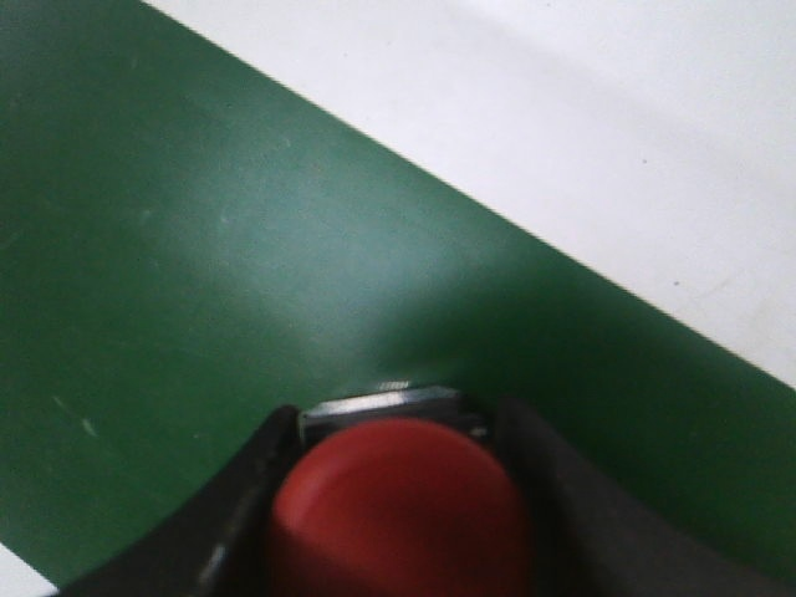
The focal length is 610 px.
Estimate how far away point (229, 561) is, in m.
0.068
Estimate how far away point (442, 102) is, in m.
0.232
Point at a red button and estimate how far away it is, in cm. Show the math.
Position in the image: (396, 506)
Edge pixels: (274, 508), (524, 508)
Size in pixels = 524 - 274 = 250 px
Actual size ~ 3.5 cm
Distance from the camera = focal length * actual size / size in pixels = 610 * 3.5 / 250 = 8.5 cm
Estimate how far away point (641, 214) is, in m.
0.222
